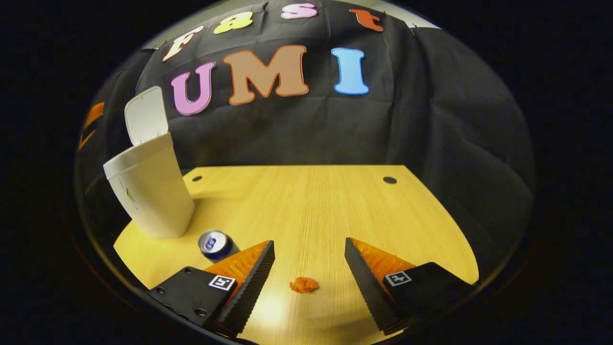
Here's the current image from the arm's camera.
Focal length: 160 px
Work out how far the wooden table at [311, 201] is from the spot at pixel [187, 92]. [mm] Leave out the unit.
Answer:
852
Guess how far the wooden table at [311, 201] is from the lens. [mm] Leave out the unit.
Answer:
452
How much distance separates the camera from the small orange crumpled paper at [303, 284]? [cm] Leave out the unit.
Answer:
21.6
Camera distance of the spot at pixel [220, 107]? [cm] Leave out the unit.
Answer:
59.8
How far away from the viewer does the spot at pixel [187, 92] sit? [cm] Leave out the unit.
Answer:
49.7
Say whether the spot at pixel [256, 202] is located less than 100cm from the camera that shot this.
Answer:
yes
